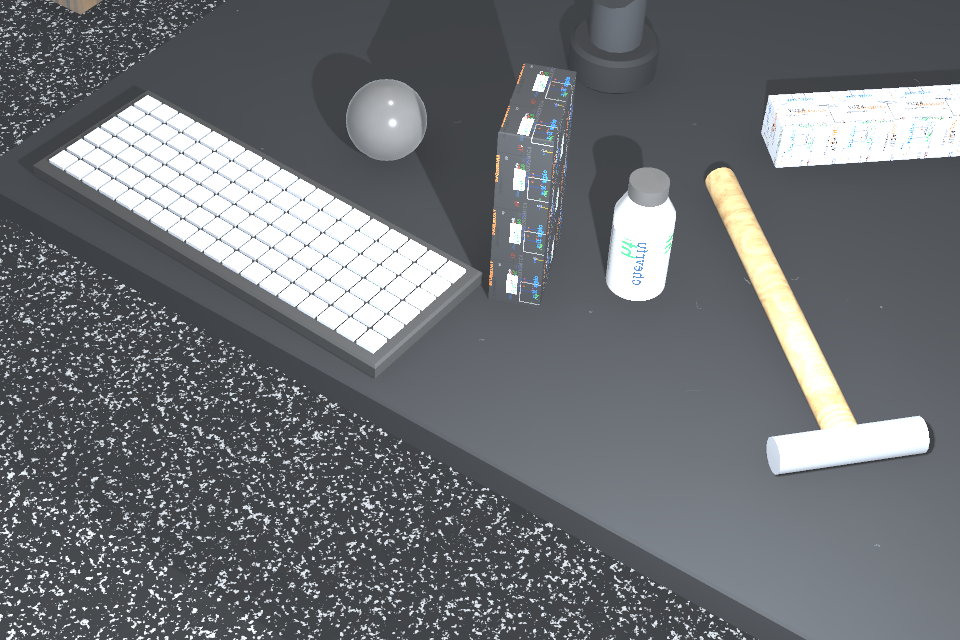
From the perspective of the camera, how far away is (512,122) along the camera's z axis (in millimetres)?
1167

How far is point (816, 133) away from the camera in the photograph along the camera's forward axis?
1.378m

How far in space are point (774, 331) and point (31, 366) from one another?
4.244ft

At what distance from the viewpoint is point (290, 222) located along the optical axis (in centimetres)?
130.3

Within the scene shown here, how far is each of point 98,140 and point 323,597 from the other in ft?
2.640

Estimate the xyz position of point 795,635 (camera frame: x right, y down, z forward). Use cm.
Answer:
(20.3, 20.3, 107.3)

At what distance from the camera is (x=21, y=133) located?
2591mm

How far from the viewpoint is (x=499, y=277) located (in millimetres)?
1256

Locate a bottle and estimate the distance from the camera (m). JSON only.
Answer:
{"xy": [641, 237], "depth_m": 1.234}

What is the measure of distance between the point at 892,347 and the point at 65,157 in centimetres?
67.0

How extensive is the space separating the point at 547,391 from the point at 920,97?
448mm

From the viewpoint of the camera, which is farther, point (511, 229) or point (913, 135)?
point (913, 135)

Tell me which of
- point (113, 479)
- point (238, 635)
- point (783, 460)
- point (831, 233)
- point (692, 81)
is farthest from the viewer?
point (113, 479)

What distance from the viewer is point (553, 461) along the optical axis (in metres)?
1.163

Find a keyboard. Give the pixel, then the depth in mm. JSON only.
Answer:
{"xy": [262, 230], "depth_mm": 1300}

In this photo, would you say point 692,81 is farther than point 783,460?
Yes

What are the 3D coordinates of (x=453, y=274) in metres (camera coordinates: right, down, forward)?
(-0.020, -0.035, 1.268)

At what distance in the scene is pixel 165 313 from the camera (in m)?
2.326

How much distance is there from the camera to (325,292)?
1.249m
